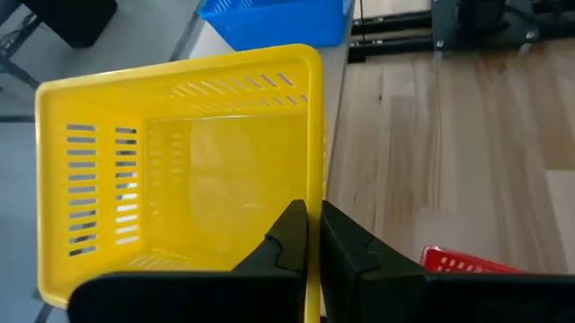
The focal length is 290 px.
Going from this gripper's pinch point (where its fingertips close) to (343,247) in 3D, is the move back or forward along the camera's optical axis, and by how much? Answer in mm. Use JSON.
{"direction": "back", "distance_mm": 40}

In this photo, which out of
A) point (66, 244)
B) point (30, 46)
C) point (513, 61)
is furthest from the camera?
point (30, 46)

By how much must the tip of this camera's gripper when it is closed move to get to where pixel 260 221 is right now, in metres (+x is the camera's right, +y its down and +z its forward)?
(-0.027, 0.014, 0.060)

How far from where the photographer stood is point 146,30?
2595 millimetres

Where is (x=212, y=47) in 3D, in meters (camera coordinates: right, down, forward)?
(-0.100, -0.152, 0.376)

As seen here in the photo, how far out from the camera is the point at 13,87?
2741 mm

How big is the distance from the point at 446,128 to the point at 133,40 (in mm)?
2911

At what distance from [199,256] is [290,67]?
0.441ft

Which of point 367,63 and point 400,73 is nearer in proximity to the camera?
point 400,73

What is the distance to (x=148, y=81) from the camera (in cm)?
13.1

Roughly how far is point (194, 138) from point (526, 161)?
0.364m

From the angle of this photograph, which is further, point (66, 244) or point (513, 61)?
point (513, 61)

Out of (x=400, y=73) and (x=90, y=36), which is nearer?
(x=400, y=73)

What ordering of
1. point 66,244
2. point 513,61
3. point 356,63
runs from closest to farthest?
point 66,244 < point 513,61 < point 356,63

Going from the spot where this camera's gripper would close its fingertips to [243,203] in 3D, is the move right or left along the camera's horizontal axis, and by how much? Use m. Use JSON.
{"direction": "left", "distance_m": 0.038}

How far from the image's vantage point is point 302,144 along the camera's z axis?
0.163 metres

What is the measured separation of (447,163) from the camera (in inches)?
14.03

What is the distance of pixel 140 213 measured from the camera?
199mm

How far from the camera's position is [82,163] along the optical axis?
171mm

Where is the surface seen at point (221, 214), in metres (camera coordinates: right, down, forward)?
(-0.042, 0.031, 0.180)

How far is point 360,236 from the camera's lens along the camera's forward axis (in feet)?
0.246

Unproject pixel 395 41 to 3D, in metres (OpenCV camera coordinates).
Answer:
(0.171, -0.197, 0.465)

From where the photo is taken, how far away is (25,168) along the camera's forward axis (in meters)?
2.055

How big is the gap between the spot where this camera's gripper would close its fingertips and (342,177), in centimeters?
28.7

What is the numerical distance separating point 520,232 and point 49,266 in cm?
39.6

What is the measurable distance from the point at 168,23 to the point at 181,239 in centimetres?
284.7

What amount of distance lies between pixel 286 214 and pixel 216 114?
0.358ft
